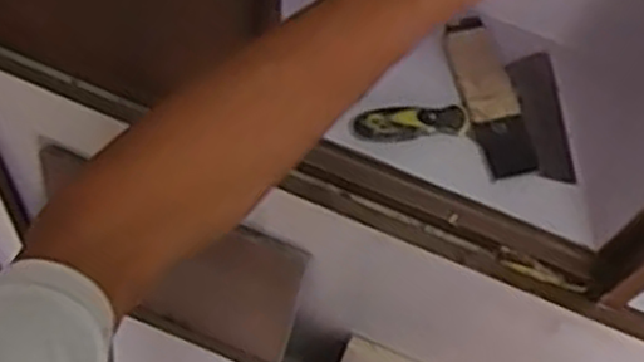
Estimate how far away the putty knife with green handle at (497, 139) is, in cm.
84.8
